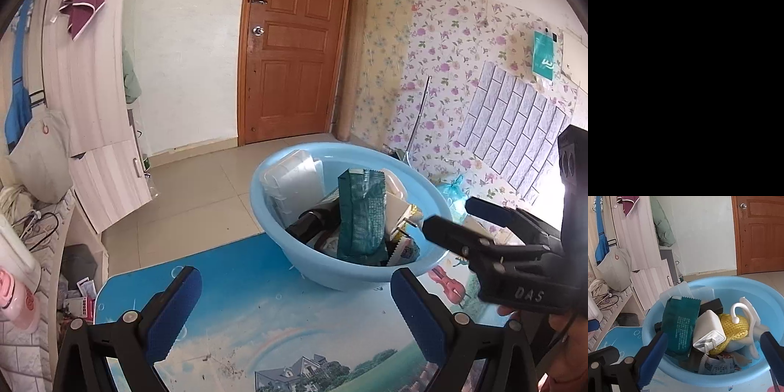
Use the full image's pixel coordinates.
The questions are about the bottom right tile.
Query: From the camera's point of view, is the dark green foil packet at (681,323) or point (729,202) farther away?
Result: Point (729,202) is further.
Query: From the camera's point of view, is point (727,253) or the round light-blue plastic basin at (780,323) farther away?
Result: Point (727,253) is further.
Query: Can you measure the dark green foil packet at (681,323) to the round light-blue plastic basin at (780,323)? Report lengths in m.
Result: The distance is about 0.152 m.
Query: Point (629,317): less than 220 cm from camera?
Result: Yes
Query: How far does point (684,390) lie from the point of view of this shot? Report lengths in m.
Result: Its depth is about 0.186 m.
